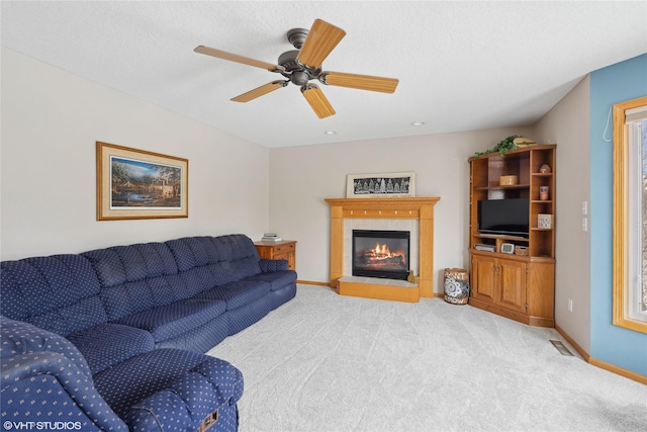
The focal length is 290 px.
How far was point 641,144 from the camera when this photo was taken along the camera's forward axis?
89.4 inches

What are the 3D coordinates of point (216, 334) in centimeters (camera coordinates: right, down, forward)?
(-101, 113, 280)

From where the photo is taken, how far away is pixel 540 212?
3.51 metres

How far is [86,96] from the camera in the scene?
2676 millimetres

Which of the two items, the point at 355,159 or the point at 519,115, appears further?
the point at 355,159

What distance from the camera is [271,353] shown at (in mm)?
2660

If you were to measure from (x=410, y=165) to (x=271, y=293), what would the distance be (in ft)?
9.49

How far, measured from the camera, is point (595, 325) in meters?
2.46

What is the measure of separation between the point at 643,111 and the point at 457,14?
65.9 inches

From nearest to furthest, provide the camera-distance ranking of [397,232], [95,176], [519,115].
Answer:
[95,176] → [519,115] → [397,232]

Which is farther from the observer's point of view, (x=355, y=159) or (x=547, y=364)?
(x=355, y=159)

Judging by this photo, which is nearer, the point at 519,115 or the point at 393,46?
the point at 393,46

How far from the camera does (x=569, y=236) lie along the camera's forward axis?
115 inches

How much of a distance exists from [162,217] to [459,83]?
11.3 feet

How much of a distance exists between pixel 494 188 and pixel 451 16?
9.06 feet

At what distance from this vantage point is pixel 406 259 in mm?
4730

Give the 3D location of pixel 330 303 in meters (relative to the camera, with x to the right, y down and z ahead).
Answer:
(0.09, 1.24, 4.20)

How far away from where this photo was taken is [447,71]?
8.16 ft

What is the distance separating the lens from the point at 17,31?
6.49 feet

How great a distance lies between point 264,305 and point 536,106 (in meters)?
3.90

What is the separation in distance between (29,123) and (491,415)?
393 cm

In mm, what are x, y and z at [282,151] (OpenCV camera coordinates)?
(-768, -1214, 5527)

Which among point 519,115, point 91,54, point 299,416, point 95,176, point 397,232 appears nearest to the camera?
point 299,416
